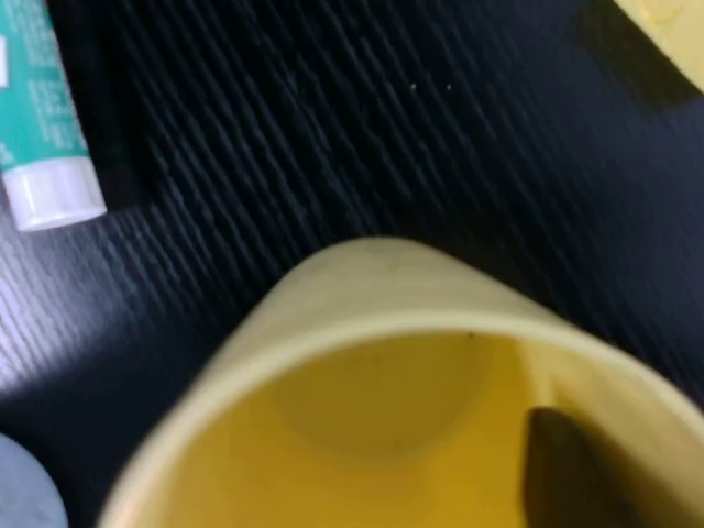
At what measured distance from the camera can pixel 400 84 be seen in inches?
6.23

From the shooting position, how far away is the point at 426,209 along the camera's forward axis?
16.1cm

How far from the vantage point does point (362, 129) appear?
0.161 metres

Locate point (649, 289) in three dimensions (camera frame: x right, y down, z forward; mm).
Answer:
(72, 4, 158)

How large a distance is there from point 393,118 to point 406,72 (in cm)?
1.1

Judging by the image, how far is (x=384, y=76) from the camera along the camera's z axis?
159 millimetres

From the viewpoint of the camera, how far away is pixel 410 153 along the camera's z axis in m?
0.160

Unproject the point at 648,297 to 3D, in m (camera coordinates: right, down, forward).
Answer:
(0.072, 0.006, 0.158)

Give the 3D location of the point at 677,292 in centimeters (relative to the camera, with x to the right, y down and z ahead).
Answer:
(7.8, 0.5, 15.8)

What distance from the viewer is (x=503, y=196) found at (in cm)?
15.9

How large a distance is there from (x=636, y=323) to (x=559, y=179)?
0.039 metres

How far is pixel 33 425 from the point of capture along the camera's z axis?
183mm

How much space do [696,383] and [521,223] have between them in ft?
0.186

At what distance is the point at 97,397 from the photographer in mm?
180

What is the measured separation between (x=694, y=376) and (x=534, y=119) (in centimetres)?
7.2

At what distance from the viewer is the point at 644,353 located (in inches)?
6.32

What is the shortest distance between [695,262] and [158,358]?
13.5 centimetres

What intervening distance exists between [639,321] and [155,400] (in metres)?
0.124
